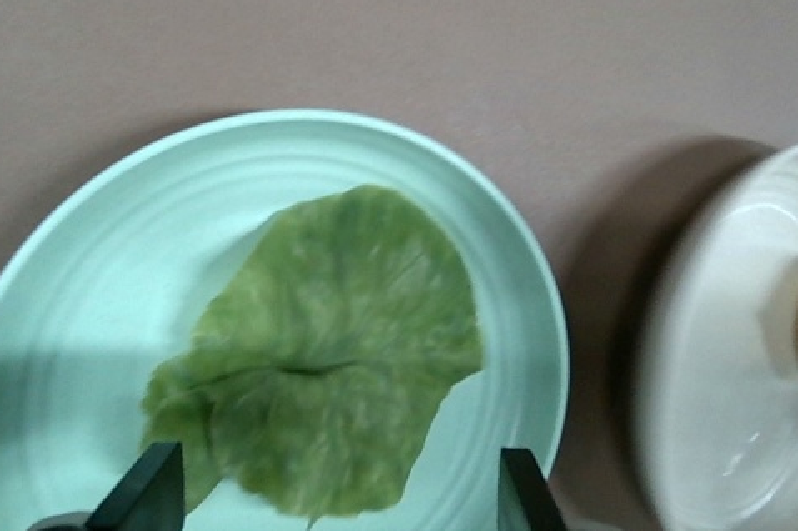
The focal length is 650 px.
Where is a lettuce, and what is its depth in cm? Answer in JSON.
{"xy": [315, 377], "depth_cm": 21.6}
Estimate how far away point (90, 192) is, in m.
0.171
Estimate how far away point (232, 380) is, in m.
0.206
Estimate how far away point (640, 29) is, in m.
0.266
